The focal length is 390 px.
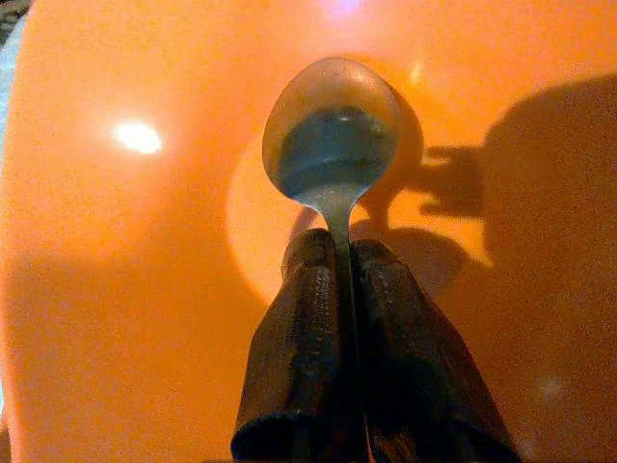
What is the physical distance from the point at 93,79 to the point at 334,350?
0.366 ft

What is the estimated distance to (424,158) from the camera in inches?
5.22

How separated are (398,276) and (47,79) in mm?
113

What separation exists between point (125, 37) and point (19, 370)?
0.326ft

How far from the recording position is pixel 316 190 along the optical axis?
11.9cm

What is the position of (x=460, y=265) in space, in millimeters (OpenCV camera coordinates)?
(50, 13, 128)

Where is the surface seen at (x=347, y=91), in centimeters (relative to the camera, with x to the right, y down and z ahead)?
(1.2, -4.2, 12.2)

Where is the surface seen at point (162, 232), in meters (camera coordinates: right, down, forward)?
(-0.052, 0.002, 0.138)

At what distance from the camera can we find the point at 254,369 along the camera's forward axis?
2.45 inches

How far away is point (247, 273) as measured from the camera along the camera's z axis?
0.146 metres

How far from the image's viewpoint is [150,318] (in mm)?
129

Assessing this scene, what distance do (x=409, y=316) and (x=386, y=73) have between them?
0.093 metres

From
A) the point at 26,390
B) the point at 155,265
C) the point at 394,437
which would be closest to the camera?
the point at 394,437

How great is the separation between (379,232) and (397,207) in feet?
0.035

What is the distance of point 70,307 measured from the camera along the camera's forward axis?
117 mm

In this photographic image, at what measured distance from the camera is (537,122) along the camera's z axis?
0.117m

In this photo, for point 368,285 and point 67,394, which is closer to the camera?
point 368,285

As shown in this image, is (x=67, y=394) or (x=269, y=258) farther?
(x=269, y=258)

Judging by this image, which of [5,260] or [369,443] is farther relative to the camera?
[5,260]

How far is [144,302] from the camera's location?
0.130m

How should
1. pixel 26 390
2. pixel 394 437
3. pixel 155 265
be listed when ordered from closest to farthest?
1. pixel 394 437
2. pixel 26 390
3. pixel 155 265

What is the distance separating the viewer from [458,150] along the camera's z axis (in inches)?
5.09

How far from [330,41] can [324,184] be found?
4.9 cm
